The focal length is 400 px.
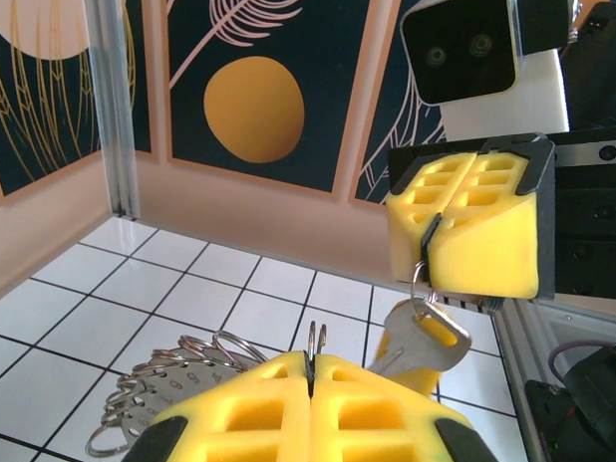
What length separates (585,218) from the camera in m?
0.159

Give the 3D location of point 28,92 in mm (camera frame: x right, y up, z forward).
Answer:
(-388, 193, 536)

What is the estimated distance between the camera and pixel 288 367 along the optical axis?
8.3 centimetres

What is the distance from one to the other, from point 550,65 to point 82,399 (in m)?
0.507

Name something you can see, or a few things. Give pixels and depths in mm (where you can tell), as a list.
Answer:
- keyring (174,389)
- key (429,335): 120 mm

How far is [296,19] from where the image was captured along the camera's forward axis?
581 mm

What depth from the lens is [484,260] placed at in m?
0.119

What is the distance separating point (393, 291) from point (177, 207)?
17.65 inches

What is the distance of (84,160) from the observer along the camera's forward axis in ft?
2.228

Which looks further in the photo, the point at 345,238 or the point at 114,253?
the point at 345,238

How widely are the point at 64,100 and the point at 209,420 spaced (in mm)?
692

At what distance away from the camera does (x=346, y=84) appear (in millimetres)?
613

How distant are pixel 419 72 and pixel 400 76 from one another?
1.493 ft

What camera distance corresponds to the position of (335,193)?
27.79 inches

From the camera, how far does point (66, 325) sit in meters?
0.507

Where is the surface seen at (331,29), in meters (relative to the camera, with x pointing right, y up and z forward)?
(0.034, 0.297, 0.578)

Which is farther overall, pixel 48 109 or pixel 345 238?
pixel 345 238

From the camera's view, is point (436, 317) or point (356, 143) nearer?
point (436, 317)
